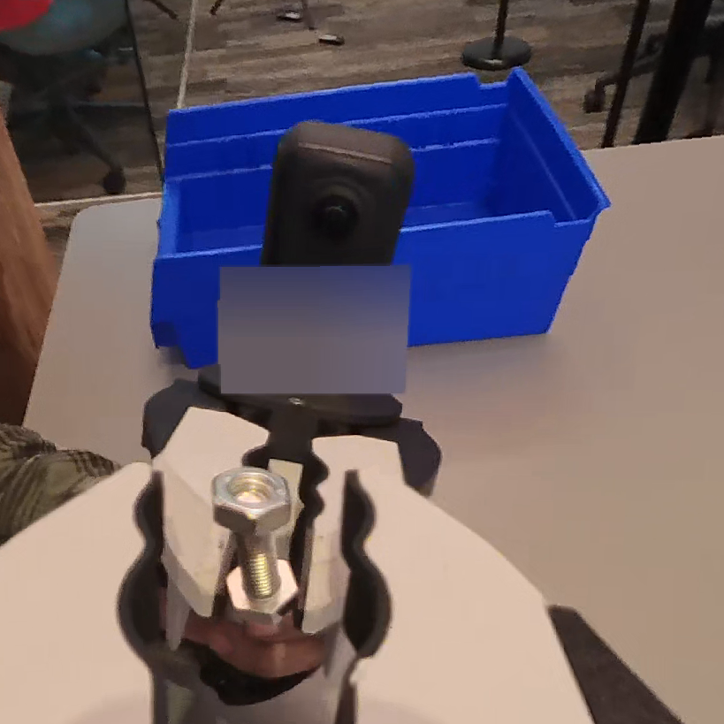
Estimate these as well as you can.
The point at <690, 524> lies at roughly 42.8 centimeters from the camera.
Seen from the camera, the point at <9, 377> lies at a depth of 84.7 centimeters.
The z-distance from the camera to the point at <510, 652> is 8.3 centimeters.
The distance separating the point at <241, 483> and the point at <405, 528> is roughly 3.7 centimeters.
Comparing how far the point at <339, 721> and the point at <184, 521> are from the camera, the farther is the point at <184, 521>.
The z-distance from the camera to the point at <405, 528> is 10.7 centimeters.
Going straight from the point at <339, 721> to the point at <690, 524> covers 40.8 centimeters.
